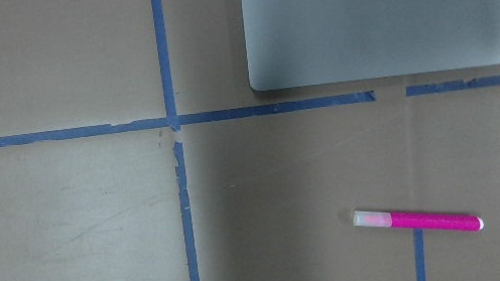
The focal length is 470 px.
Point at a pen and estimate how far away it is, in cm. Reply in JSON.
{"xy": [417, 222], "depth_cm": 47.9}
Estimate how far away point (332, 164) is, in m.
0.48
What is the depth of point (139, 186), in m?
0.48
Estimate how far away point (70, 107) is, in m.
0.47
